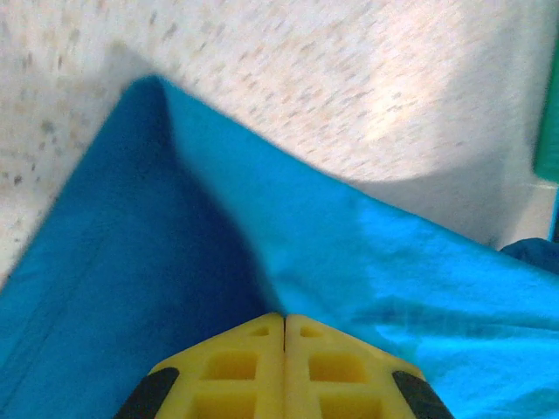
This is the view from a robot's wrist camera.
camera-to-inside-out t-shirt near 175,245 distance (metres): 0.14
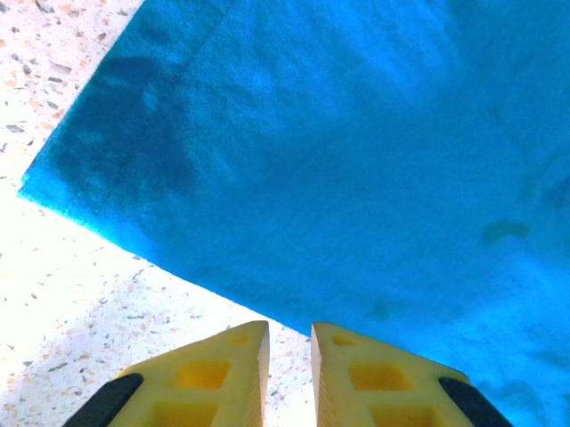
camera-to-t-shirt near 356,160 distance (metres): 0.14
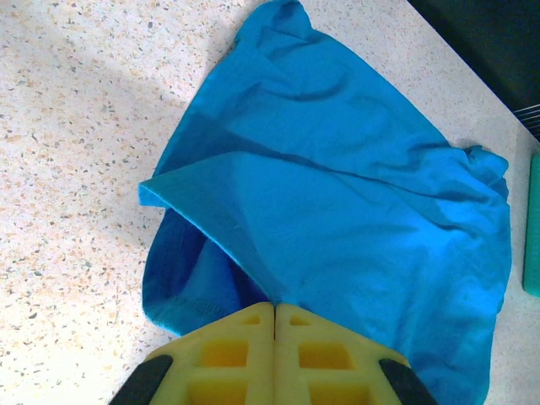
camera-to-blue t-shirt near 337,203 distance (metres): 0.34
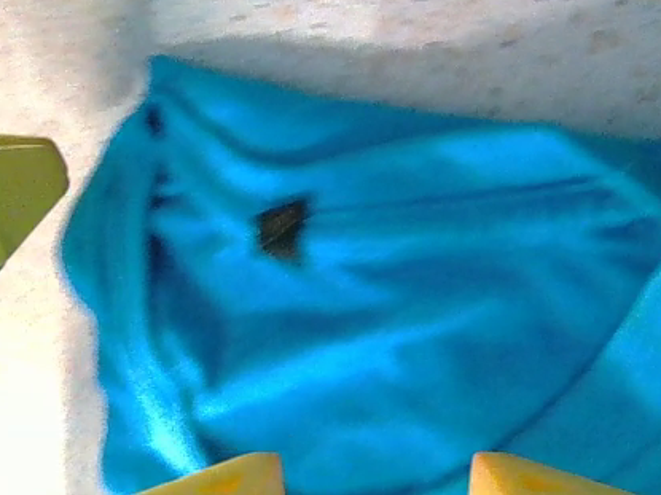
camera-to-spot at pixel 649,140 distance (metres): 0.11
